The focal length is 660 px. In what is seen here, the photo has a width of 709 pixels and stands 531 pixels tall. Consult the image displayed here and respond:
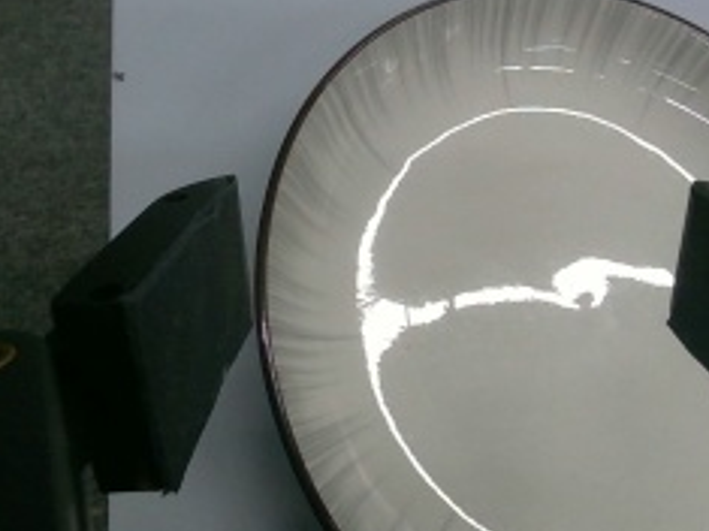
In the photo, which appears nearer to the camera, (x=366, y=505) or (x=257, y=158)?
(x=366, y=505)

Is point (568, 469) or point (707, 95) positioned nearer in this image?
point (568, 469)

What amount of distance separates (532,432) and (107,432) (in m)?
0.114

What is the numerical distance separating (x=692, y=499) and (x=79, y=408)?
0.507 feet

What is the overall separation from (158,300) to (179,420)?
17 millimetres

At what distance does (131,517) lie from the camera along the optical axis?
146mm

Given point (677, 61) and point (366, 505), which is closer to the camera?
point (366, 505)

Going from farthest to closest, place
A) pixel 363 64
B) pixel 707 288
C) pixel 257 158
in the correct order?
pixel 257 158
pixel 363 64
pixel 707 288

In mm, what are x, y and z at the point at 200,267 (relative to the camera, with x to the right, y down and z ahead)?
(-21, 0, 91)

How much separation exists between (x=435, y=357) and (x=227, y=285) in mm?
76

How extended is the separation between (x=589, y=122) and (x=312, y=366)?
115 millimetres

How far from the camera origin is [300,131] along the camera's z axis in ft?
0.484

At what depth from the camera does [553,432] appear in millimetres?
164

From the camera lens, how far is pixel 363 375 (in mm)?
157

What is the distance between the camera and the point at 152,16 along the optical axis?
189 mm

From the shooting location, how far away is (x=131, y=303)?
7.3cm

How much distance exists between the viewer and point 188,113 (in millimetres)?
182

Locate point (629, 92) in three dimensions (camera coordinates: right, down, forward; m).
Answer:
(0.085, -0.054, 0.193)

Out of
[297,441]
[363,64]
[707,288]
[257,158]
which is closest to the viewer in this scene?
[707,288]

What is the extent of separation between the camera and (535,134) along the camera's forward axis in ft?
0.619

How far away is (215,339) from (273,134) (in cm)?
10.1

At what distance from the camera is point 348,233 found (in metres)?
0.165

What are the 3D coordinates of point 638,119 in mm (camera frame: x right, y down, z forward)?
(89, -46, 195)
